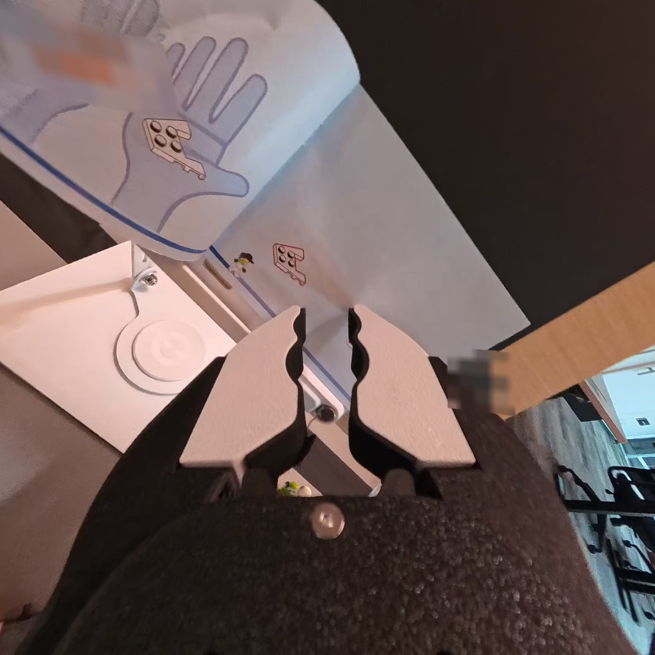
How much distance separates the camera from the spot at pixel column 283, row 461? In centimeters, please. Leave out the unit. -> 7.2
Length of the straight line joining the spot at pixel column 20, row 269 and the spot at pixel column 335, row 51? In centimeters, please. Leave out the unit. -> 29.2
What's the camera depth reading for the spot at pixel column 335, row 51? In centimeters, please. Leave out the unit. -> 9.8
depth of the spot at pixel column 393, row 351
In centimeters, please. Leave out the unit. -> 9.7
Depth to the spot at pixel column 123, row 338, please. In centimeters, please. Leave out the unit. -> 24.7
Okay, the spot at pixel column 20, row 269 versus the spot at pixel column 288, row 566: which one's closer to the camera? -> spot at pixel column 288, row 566
